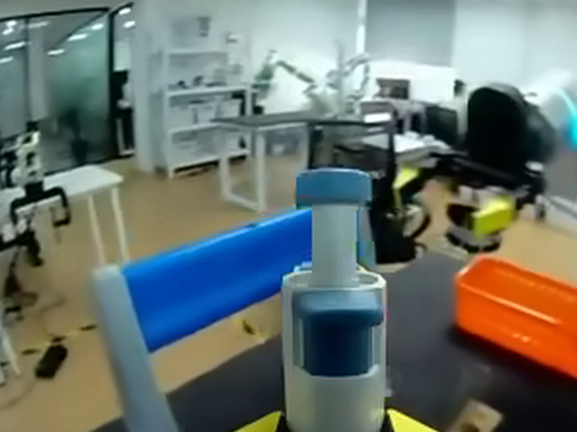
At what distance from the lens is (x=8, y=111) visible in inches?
171.28

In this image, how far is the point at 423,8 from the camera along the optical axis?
5.272m

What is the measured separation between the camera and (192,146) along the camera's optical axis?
4.675 metres

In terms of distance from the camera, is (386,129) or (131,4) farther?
(131,4)

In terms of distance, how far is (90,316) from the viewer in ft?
6.590

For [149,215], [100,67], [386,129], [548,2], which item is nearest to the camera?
[386,129]

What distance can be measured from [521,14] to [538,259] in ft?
11.833

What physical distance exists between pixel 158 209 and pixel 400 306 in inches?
123.64

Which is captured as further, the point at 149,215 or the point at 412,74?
the point at 412,74

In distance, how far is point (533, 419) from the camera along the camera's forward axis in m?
0.439

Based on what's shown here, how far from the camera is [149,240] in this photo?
9.572 feet

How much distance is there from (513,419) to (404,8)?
20.476ft

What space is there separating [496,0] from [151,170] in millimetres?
4948

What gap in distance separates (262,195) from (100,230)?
1.370 metres

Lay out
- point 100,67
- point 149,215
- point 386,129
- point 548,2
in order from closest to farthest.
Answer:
point 386,129, point 149,215, point 548,2, point 100,67

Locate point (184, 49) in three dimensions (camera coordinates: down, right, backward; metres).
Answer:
(-1.901, -1.204, -4.337)

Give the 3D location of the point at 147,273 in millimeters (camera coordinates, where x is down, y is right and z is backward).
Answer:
(42, -110, -307)

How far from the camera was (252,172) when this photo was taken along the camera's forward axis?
4.665m

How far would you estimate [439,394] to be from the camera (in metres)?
0.509

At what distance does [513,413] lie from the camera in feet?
1.501

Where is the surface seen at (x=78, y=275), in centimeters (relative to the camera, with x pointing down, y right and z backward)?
(35.0, -137.2, -243.2)

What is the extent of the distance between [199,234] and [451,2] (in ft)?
15.397

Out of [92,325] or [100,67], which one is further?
[100,67]
